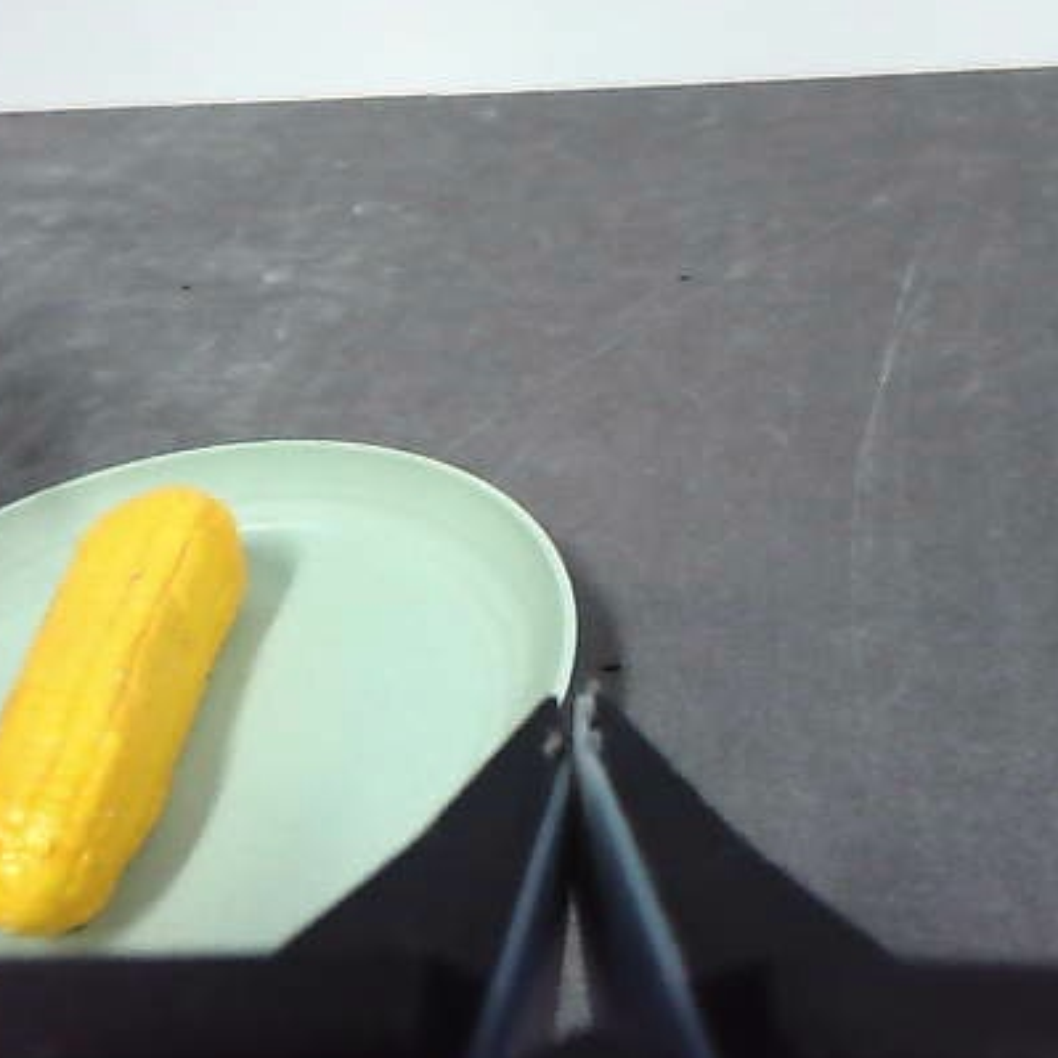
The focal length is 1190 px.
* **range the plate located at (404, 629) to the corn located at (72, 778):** 10 centimetres
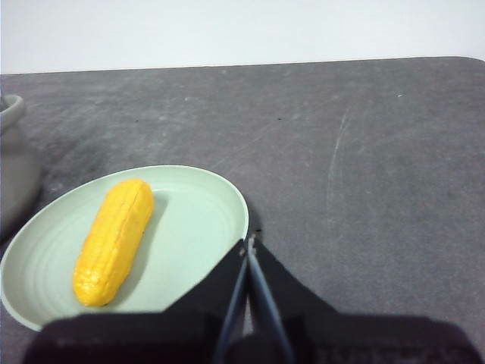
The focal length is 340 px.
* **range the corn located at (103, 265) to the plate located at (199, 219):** 10 centimetres
